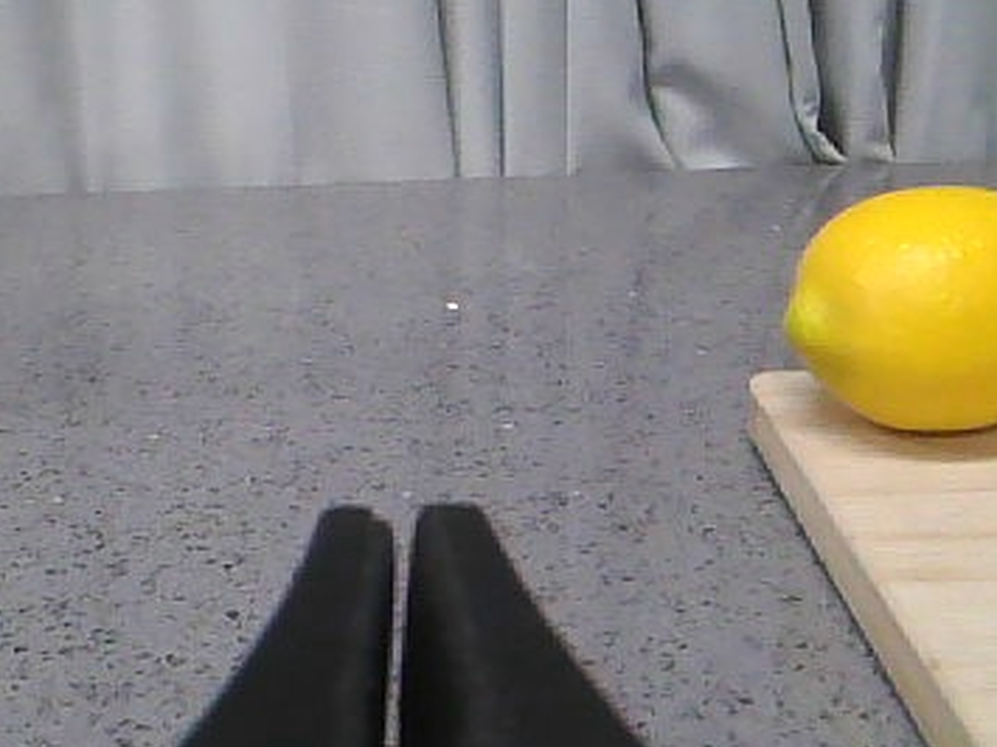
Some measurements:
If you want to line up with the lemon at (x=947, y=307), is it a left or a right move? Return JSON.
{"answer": "right"}
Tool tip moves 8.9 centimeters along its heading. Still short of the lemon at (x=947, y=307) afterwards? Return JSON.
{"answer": true}
